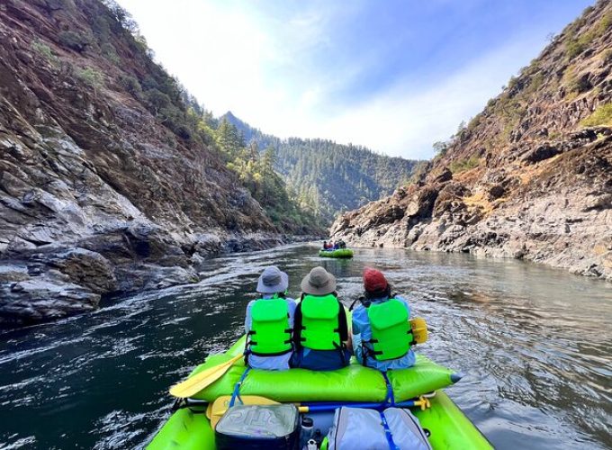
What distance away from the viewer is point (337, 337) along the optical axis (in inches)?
160

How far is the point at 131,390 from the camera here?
5176 mm

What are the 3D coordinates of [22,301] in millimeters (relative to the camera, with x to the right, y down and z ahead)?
(-7444, 2024, 8375)

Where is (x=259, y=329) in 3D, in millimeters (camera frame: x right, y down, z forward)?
(-598, 1353, 4109)

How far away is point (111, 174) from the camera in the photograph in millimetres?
21672

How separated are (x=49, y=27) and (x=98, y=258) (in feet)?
118

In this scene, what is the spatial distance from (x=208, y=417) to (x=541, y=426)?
409cm

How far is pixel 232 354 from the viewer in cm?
496

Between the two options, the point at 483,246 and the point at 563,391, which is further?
the point at 483,246

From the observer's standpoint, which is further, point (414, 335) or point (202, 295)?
point (202, 295)

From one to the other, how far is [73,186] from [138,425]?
14674mm

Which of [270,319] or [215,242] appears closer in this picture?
[270,319]

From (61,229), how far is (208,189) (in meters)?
28.4

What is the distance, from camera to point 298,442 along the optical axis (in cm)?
296

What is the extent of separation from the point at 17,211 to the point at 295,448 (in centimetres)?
1281

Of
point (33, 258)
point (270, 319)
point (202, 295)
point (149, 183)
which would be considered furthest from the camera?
point (149, 183)

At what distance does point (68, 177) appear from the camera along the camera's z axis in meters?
15.3

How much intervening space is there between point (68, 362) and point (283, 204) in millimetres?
68126

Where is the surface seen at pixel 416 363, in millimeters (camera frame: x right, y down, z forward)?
(1429, 1791, 4129)

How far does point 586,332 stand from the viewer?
7156 mm

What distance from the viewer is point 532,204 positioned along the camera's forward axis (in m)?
25.5

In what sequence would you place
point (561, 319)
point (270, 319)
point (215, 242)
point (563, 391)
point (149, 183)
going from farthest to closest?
1. point (215, 242)
2. point (149, 183)
3. point (561, 319)
4. point (563, 391)
5. point (270, 319)

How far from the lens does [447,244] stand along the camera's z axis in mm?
33625
